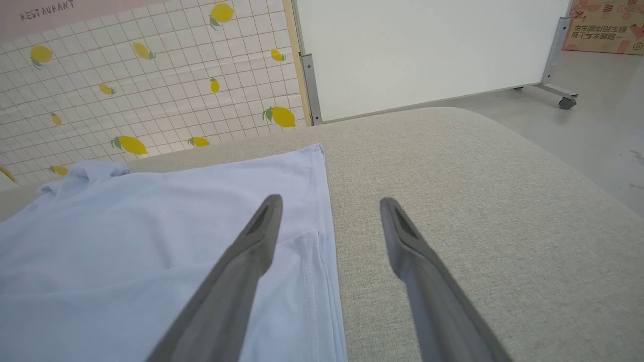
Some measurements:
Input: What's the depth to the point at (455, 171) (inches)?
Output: 12.0 inches.
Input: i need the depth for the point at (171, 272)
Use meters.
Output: 0.228 meters.
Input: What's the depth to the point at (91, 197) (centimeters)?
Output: 34.8 centimeters.
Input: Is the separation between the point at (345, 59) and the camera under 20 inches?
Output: No.
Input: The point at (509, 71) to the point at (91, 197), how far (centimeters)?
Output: 155.5 centimeters.
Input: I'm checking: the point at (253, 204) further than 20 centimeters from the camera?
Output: Yes.
